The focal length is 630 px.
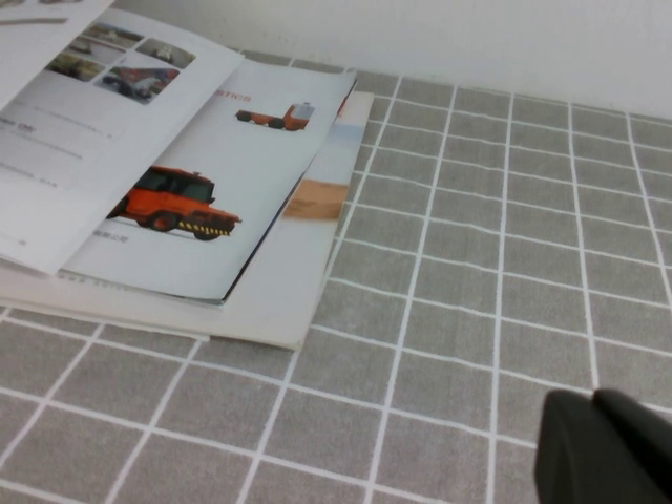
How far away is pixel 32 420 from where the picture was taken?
262 millimetres

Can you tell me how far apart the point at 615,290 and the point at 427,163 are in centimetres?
15.5

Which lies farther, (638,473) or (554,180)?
(554,180)

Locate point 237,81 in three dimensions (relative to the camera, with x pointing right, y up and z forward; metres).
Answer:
(-0.077, 0.148, 0.512)

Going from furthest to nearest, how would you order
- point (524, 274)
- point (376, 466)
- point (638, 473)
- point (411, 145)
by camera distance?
1. point (411, 145)
2. point (524, 274)
3. point (376, 466)
4. point (638, 473)

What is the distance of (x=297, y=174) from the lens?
1.381 ft

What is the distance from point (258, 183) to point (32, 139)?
0.135m

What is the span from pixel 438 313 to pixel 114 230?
184 mm

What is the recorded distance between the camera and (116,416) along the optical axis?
0.877ft

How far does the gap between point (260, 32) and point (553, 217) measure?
304mm

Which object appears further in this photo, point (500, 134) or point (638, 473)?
point (500, 134)

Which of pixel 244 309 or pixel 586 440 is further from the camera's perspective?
pixel 244 309

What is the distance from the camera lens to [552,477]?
109mm

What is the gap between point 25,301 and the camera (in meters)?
0.311

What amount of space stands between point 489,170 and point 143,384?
11.23 inches

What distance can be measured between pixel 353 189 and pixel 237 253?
3.98 inches

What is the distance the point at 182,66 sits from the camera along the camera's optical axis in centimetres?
48.3

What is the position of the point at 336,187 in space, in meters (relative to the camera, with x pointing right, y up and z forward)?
(0.002, 0.051, 0.414)

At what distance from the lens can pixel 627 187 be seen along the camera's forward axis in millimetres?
453

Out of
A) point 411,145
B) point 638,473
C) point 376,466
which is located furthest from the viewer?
point 411,145

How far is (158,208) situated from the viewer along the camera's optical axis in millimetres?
377

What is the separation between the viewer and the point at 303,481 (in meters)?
0.254

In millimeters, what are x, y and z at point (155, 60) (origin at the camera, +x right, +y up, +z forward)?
(-133, 154, 481)
